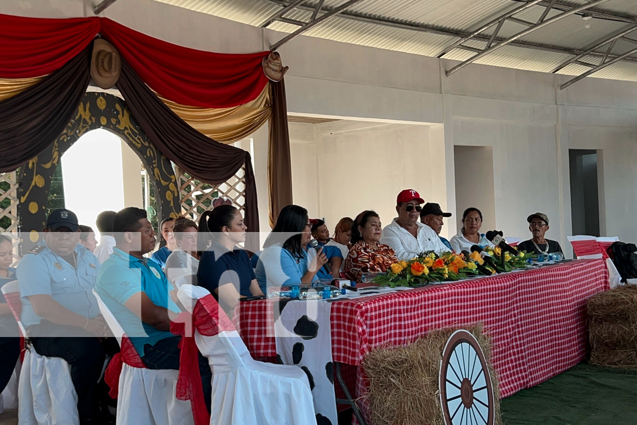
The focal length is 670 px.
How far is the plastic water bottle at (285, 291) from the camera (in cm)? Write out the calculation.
Endpoints: (267, 292), (299, 291)
Actual size ≈ 14.8 cm
Size in pixels = sqrt((299 - 267)^2 + (292 - 291)^2) = 32 px
Distance from the camera = focal length * actual size / size in pixels = 670 * 14.8 / 32 = 309.9 cm
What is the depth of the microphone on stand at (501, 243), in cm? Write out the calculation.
Endpoints: (487, 231), (518, 254)
Actual size ≈ 25.0 cm
Size in pixels = sqrt((518 - 487)^2 + (254 - 231)^2) = 39 px
Distance from the camera = focal length * actual size / size in pixels = 670 * 25.0 / 39 = 429.5 cm
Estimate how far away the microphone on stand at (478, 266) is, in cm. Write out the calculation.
Endpoints: (461, 251), (490, 275)
Actual size ≈ 21.0 cm
Size in pixels = sqrt((490 - 461)^2 + (275 - 251)^2) = 38 px
Distance from the camera = focal length * actual size / size in pixels = 670 * 21.0 / 38 = 370.3 cm
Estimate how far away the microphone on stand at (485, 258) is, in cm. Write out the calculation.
Endpoints: (470, 247), (500, 271)
Actual size ≈ 22.4 cm
Size in pixels = sqrt((500 - 470)^2 + (271 - 247)^2) = 38 px
Distance from the camera = focal length * actual size / size in pixels = 670 * 22.4 / 38 = 394.9 cm
